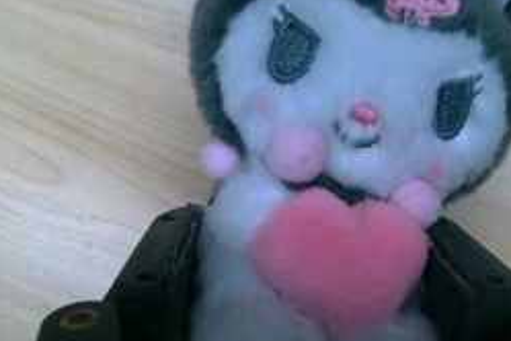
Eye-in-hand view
**How wide is the pink heart at <339, 255>, for grasping purposes? Measure in mm. No need to be exact. Number only.**
27

**Looking at this photo, what's the depth of the pink heart at <339, 255>? Measure in mm. No need to be exact. Number only.**
73

